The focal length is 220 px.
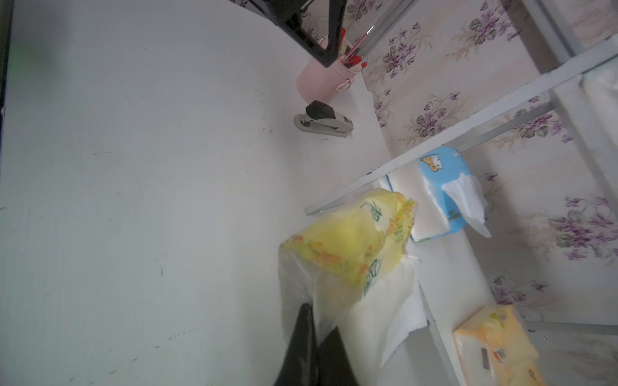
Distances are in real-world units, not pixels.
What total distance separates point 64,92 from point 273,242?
30.3 centimetres

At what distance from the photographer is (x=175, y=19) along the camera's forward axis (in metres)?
0.37

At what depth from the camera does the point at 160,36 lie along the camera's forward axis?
34.2cm

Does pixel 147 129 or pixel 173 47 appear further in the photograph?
pixel 173 47

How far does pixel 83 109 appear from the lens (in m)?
0.25

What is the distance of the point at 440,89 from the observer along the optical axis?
581mm

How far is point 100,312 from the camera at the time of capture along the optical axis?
0.21 m

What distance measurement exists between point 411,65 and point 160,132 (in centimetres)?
65.7

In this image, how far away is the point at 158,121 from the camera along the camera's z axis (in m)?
0.30

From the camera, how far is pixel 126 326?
0.22 m

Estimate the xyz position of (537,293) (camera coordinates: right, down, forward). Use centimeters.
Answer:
(48.8, 20.6, 46.5)

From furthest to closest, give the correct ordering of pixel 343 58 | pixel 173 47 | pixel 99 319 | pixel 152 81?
pixel 343 58 > pixel 173 47 > pixel 152 81 > pixel 99 319

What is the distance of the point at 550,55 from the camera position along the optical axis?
0.42m

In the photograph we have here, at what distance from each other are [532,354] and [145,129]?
0.57 metres

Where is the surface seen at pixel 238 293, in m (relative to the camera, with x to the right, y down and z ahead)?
(-0.097, 0.126, 0.288)

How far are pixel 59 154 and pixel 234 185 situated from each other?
0.600 feet

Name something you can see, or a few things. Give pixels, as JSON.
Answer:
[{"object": "yellow tissue pack", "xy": [351, 241]}]

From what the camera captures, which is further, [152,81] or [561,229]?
[561,229]
